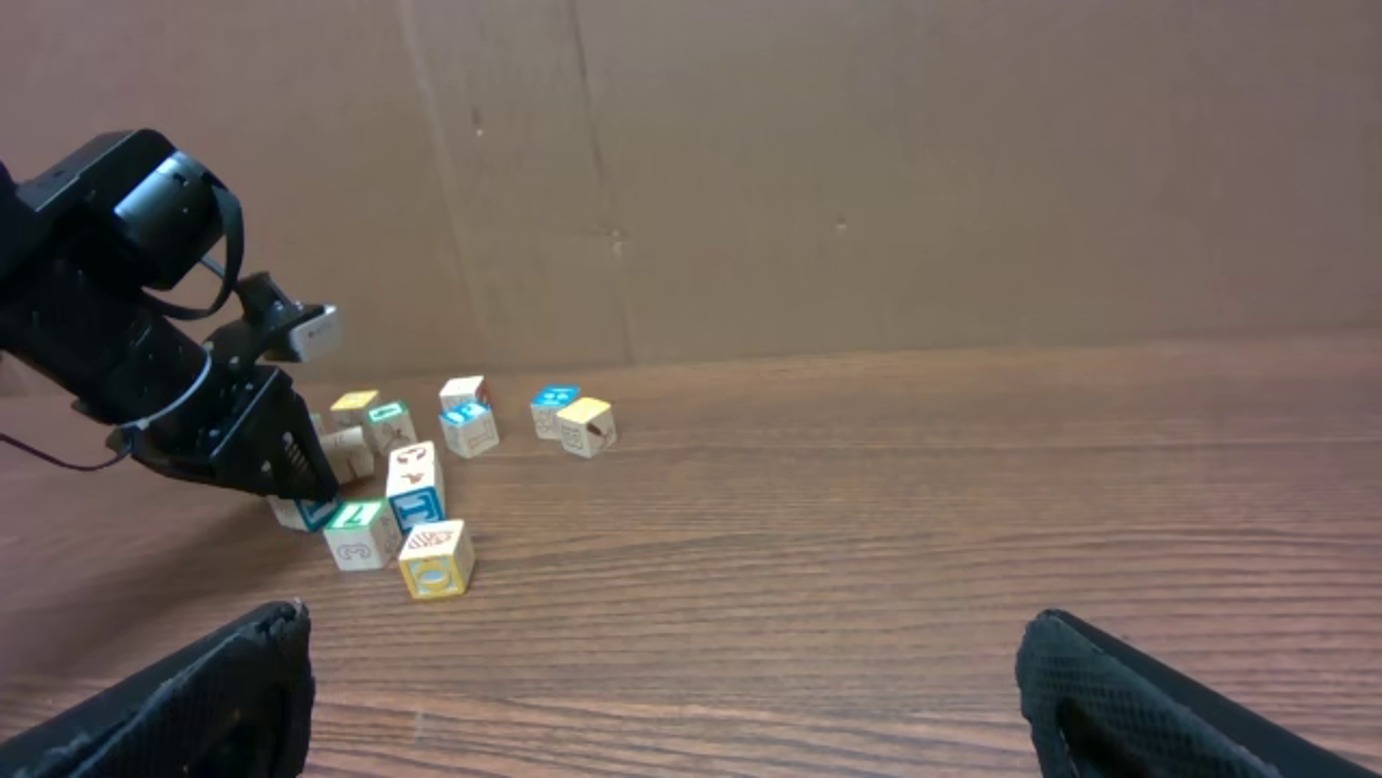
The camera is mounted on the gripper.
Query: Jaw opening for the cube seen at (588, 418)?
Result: Roughly 4 cm.
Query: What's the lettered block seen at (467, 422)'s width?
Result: Roughly 4 cm.
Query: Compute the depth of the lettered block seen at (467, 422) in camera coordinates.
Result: Roughly 52 cm.
